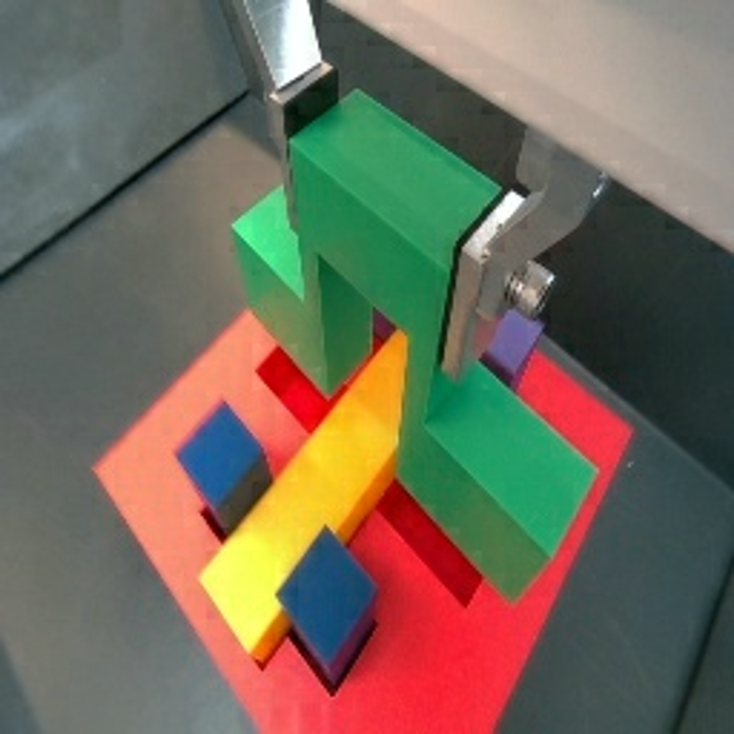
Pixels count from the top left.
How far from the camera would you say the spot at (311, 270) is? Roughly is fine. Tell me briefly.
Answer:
Close to 7 in.
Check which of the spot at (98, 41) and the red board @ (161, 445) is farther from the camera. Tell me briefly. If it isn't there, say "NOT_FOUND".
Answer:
The spot at (98, 41) is further away.
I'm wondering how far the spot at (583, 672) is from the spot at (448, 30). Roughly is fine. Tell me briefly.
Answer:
They're about 11 in apart.
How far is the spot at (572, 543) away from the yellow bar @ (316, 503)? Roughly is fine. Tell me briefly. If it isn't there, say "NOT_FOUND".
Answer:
My estimate is 6 in.
